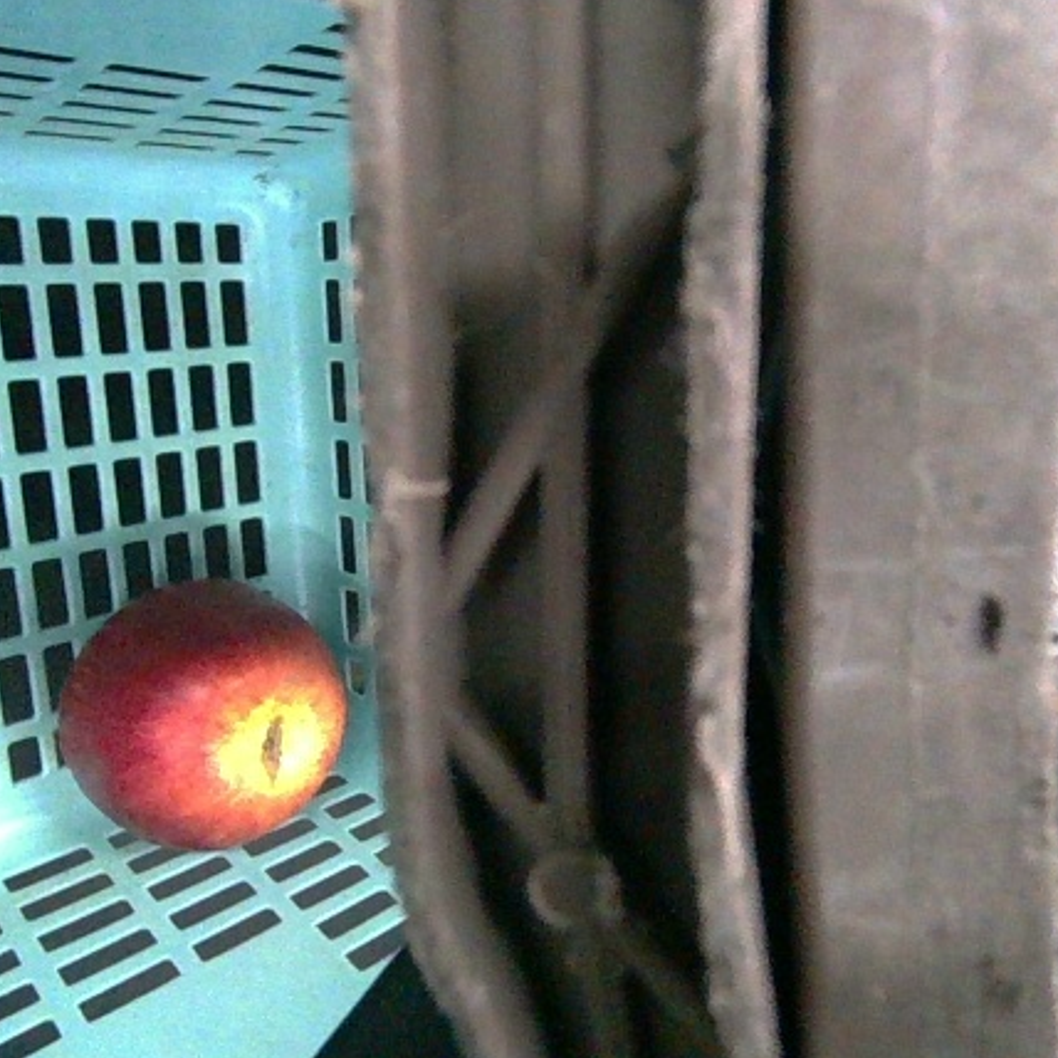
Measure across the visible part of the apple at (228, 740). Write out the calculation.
True span ≈ 7.3 cm
Edges: (110, 621), (298, 810)
Span in the image = √((298 − 110)² + (810 − 621)²) = 267 px
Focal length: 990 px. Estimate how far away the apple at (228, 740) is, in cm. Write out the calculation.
Distance from the camera = focal length × true span ÷ span in the image = 990 × 7.3 ÷ 267 = 27.1 cm
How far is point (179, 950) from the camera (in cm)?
26.4
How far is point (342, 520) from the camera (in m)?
0.329
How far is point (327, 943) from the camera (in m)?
0.269
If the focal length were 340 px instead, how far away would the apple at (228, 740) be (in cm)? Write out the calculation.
Distance from the camera = focal length × true span ÷ span in the image = 340 × 7.3 ÷ 267 = 9.3 cm
